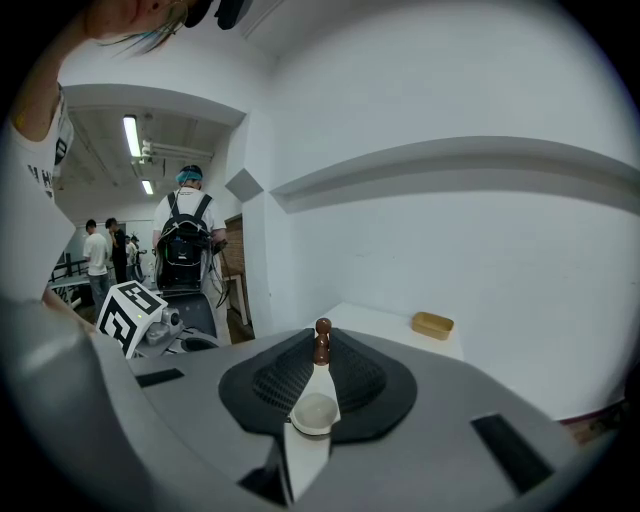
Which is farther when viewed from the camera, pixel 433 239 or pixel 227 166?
pixel 227 166

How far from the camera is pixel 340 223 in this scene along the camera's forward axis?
849mm

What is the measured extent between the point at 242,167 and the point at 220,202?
53.61 inches

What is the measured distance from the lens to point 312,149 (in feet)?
2.377

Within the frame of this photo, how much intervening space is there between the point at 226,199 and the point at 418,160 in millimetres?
2044

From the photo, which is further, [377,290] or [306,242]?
[306,242]

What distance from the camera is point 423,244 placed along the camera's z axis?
0.591 metres

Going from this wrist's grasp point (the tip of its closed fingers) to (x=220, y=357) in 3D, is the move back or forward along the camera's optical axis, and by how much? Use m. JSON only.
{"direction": "back", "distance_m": 0.053}

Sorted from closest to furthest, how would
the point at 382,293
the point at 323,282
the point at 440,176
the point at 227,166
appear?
the point at 440,176, the point at 382,293, the point at 323,282, the point at 227,166

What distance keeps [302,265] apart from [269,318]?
0.501 metres

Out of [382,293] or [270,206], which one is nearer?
[382,293]

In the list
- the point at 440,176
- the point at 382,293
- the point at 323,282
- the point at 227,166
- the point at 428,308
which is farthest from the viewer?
the point at 227,166

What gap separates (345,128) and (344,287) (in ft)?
2.763

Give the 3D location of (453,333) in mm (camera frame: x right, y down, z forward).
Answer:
(540, 328, 457)

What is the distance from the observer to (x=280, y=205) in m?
1.078

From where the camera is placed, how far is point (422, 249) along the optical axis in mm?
594

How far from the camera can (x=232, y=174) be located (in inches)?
38.75

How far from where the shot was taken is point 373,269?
2.456 feet

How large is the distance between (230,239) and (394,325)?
2213mm

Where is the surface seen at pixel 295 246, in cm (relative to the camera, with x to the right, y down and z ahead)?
(-19.3, -5.3, 110.1)

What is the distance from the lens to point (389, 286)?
0.701m

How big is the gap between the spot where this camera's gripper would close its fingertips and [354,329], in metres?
0.575

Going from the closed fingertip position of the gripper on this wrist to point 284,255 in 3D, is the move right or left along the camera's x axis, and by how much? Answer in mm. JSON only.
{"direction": "left", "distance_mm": 275}

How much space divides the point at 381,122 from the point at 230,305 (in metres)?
3.014

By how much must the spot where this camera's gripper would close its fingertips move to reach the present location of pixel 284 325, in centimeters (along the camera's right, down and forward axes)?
(-29.5, 53.3, 103.4)

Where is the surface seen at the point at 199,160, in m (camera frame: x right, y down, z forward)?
(-2.454, -1.874, 2.246)

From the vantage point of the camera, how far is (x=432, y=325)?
0.537 meters
